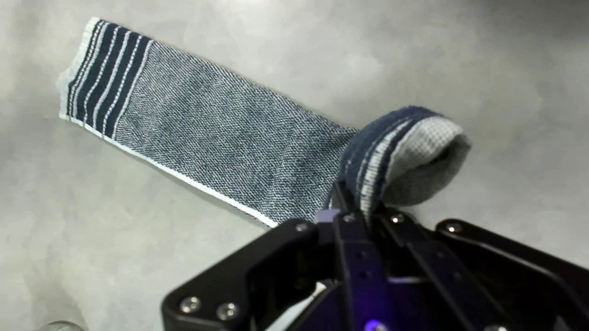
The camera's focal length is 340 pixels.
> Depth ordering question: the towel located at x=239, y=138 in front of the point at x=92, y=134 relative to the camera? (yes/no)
Yes
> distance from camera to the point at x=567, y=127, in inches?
13.6 in
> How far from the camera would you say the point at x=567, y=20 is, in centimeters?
35.2 cm
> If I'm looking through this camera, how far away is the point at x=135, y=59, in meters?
0.467 m
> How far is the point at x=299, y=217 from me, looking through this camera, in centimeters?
39.3 cm
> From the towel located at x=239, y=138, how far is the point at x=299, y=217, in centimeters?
12.3 cm
